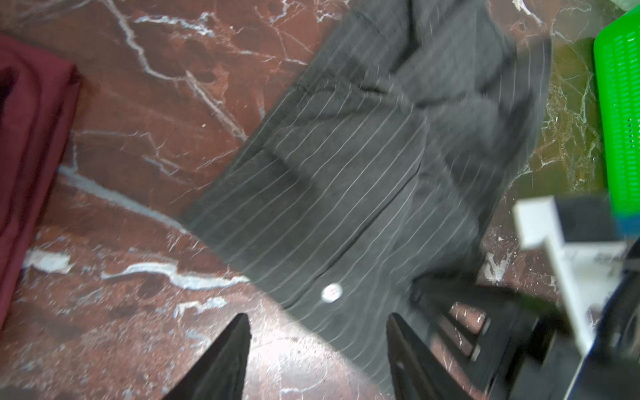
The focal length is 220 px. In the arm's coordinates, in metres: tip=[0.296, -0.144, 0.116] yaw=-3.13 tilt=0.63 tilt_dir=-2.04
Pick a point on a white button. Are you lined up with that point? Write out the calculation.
White button: at (332, 292)
Spot straight below the gripper: (280, 277)
Error right in the image ≈ 0.043 m
Error up in the image ≈ -0.013 m
Image right, in the arm's axes = (cos(yaw), sin(yaw)) = (cos(-3.13), sin(-3.13)) = (-1.000, -0.012)
Image up, in the arm's axes = (-sin(yaw), cos(yaw)) = (0.012, -1.000)
Move = error right × image right + error up × image up = 0.043 × (-1.000, -0.012) + (-0.013) × (0.012, -1.000) = (-0.043, 0.012) m
New position = tip + move = (0.296, -0.144) + (-0.043, 0.012) = (0.253, -0.132) m
Length of the move = √((-0.043)² + 0.012²) = 0.045 m
Lined up (within 0.02 m)? 0.045 ≥ 0.02, so no
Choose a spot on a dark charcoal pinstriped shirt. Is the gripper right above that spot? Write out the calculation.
Dark charcoal pinstriped shirt: at (356, 195)
Spot straight below the gripper: (280, 277)
Error right in the image ≈ 0.060 m
Error up in the image ≈ 0.062 m
Image right, in the arm's axes = (cos(yaw), sin(yaw)) = (cos(-3.13), sin(-3.13)) = (-1.000, -0.012)
Image up, in the arm's axes = (-sin(yaw), cos(yaw)) = (0.012, -1.000)
Move = error right × image right + error up × image up = 0.060 × (-1.000, -0.012) + 0.062 × (0.012, -1.000) = (-0.059, -0.063) m
New position = tip + move = (0.296, -0.144) + (-0.059, -0.063) = (0.237, -0.207) m
Length of the move = √((-0.059)² + (-0.063)²) = 0.086 m
Lined up (within 0.02 m)? 0.086 ≥ 0.02, so no
